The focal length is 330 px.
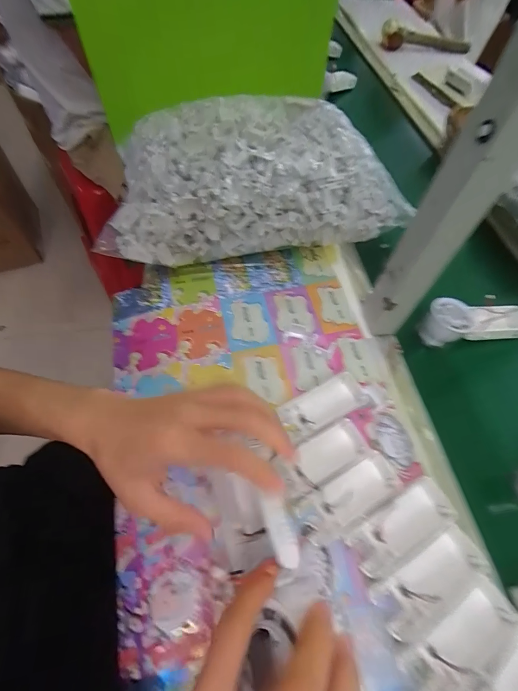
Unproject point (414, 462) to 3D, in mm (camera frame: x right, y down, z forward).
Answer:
(179, 134, 377)

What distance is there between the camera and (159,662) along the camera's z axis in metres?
0.285

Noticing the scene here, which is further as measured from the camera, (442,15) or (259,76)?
(442,15)

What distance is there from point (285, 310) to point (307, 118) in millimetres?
255

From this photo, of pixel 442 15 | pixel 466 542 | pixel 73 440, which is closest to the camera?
pixel 73 440

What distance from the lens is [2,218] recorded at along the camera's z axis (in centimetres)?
122.7

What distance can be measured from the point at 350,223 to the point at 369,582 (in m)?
0.427

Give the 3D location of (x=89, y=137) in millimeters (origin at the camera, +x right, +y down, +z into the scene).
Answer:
(-484, -592, 930)

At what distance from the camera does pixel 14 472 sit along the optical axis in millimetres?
480

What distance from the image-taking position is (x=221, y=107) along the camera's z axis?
44.0cm

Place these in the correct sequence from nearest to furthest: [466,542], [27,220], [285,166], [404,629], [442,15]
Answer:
[404,629] < [466,542] < [285,166] < [442,15] < [27,220]

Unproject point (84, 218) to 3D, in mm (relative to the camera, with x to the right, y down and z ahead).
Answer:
(-685, -496, 1281)

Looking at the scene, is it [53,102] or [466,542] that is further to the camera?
[53,102]

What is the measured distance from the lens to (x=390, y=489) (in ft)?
1.137

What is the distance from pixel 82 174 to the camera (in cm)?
106.1

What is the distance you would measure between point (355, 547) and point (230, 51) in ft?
1.709

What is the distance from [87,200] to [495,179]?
128.8 centimetres

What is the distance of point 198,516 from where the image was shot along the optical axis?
0.227 meters

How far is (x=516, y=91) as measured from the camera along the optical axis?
0.225 m

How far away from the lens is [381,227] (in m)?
0.460

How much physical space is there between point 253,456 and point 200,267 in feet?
1.184

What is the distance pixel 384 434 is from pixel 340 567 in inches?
5.86
